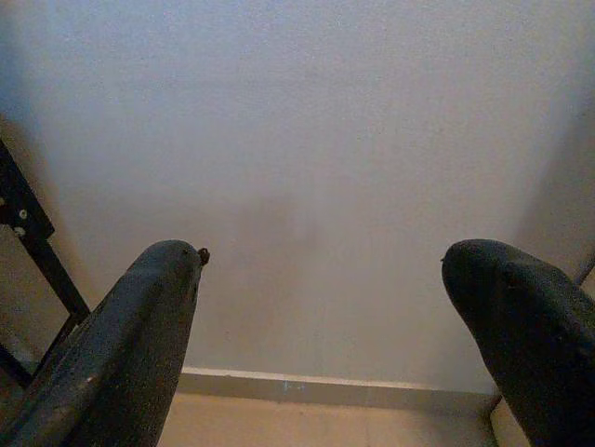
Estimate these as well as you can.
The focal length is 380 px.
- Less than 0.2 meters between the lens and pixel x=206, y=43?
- no
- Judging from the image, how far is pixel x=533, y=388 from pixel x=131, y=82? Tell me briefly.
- Close to 0.445 meters.
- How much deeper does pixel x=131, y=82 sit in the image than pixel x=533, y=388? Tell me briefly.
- Something like 0.338 meters.
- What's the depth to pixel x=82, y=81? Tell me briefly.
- Estimated at 0.415 meters.
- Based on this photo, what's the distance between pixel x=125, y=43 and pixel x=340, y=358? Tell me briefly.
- Straight line: 0.614 meters.
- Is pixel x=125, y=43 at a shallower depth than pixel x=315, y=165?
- yes
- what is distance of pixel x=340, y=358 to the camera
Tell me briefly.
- Roughly 0.724 meters from the viewpoint.
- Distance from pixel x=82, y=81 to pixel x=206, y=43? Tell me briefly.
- My estimate is 0.152 meters.
